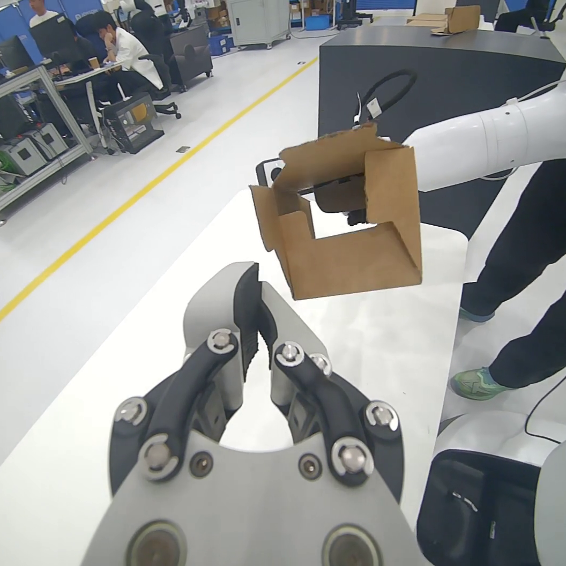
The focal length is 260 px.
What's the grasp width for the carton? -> 89 millimetres
